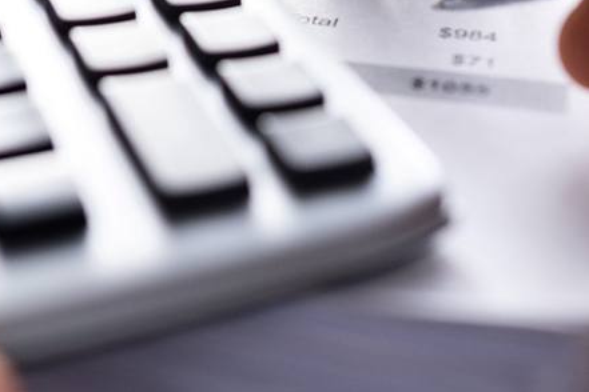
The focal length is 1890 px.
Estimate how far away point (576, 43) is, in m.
0.296
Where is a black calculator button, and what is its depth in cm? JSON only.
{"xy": [174, 142], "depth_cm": 26.8}
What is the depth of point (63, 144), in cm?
27.6
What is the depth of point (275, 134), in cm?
26.9
